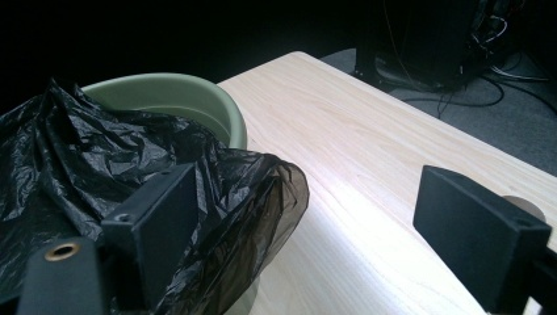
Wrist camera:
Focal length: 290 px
point (460,93) depth: 63.0 inches
farther target (the basket @ (178,99), point (431,38)): Point (431,38)
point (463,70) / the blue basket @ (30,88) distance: No blue basket in this image
